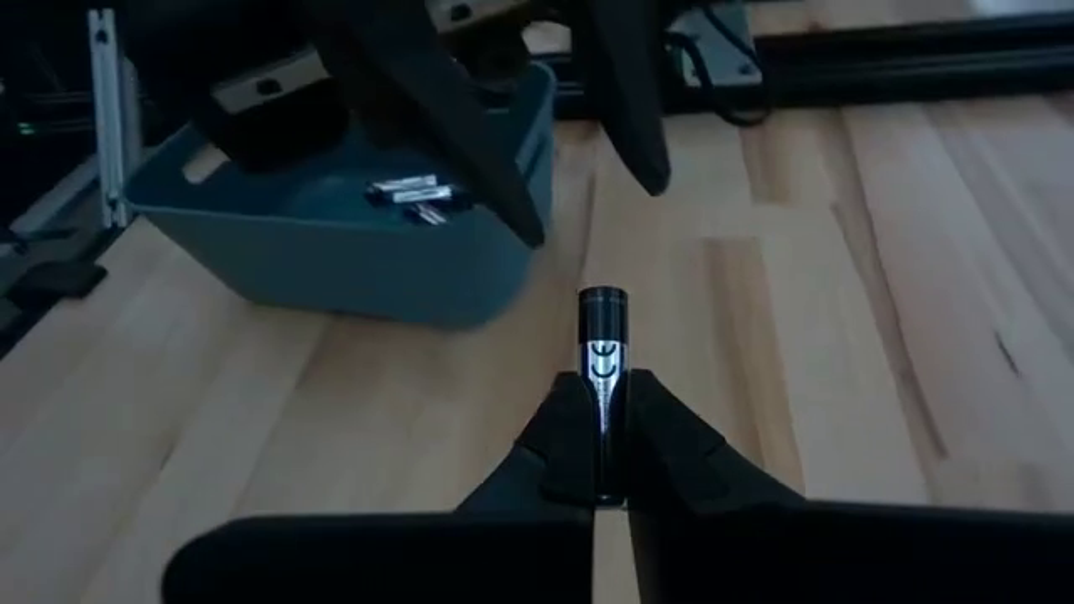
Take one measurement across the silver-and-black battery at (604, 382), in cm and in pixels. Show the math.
True size ~ 4.0 cm
Opposite edges: (604, 287), (604, 505)
Size in the image = 505 - 287 = 218 px
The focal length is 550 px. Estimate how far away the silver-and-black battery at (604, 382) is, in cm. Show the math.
Depth = focal length * true size / size in the image = 550 * 4.0 / 218 = 10.1 cm
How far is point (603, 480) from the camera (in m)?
0.092
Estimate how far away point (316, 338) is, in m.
0.290
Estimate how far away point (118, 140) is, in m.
0.387
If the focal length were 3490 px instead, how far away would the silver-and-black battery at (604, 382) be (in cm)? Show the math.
Depth = focal length * true size / size in the image = 3490 * 4.0 / 218 = 64.0 cm
